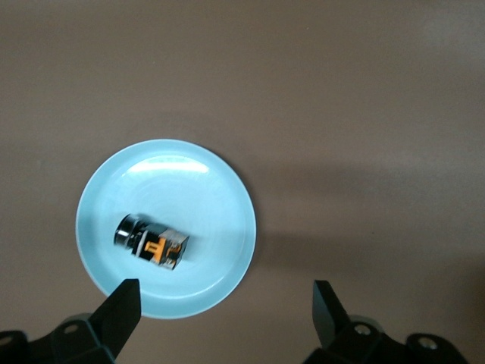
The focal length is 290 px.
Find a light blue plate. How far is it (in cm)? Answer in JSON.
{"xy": [174, 182], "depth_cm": 31.1}
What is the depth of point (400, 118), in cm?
30.6
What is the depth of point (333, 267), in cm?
31.8
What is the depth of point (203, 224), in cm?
31.4
